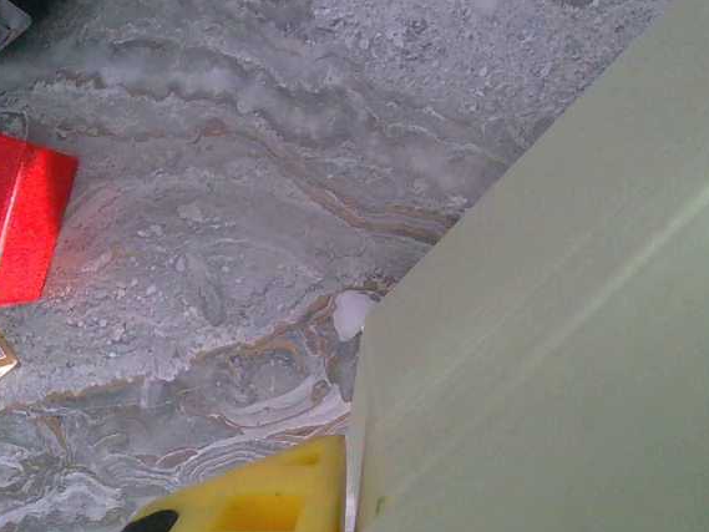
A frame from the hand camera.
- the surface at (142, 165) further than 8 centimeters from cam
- yes
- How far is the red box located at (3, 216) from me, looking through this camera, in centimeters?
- Depth: 16.7 centimeters.
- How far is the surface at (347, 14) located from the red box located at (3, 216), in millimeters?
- approx 143 millimeters
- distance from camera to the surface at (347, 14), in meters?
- It's roughly 0.186 meters from the lens.
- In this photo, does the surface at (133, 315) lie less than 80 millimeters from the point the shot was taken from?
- no
